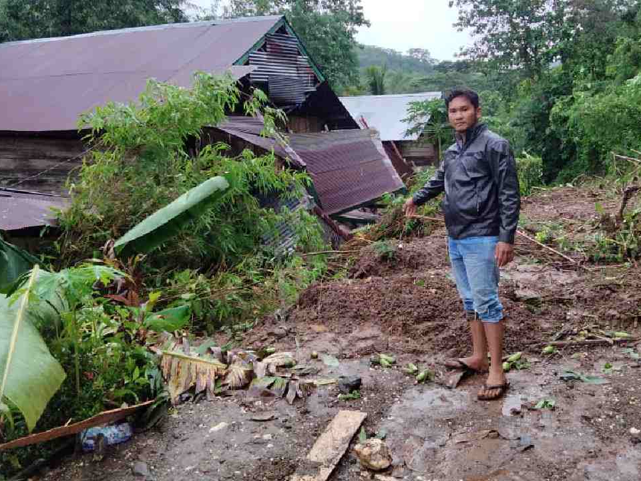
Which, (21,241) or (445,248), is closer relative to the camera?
(21,241)

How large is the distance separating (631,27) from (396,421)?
74.7ft

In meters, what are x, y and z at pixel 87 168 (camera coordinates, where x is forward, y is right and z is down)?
(5.85, -2.35, -0.73)

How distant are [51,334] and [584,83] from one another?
66.4ft

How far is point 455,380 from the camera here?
3551 mm

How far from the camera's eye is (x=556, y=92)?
21168 millimetres

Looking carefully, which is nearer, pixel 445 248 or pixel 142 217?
pixel 142 217

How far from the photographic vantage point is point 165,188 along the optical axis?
5782mm

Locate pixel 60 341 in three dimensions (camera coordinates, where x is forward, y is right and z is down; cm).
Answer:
(297, -132, 52)

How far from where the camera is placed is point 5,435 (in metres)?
2.93

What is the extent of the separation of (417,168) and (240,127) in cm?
882

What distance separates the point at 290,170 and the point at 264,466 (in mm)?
4453

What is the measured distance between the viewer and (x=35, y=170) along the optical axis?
9.58 meters

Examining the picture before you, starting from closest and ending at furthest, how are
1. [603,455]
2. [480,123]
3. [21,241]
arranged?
[603,455], [480,123], [21,241]

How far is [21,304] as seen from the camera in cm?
274

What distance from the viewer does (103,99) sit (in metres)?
9.30

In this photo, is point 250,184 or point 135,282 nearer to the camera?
point 135,282

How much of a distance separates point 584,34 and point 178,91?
66.5ft

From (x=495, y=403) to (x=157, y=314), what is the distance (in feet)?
7.00

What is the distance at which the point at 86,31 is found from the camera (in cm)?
1806

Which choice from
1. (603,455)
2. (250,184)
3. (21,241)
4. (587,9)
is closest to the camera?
(603,455)

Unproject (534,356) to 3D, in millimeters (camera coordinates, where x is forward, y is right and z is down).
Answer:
(3863, 1513, 819)

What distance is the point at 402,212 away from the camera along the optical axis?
8317 mm
